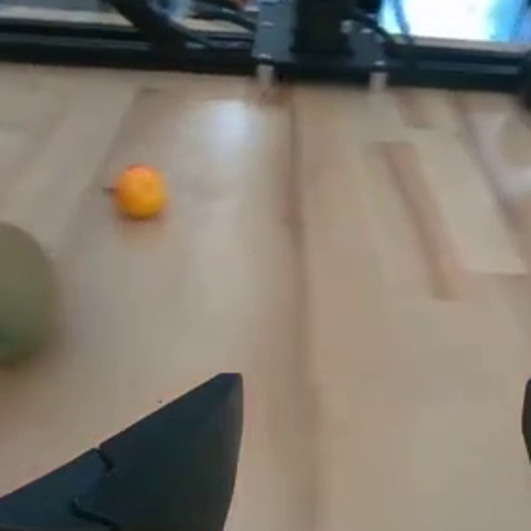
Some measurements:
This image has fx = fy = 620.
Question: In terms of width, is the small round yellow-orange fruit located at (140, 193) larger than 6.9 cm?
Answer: No

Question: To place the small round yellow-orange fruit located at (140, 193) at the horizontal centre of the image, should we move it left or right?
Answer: right

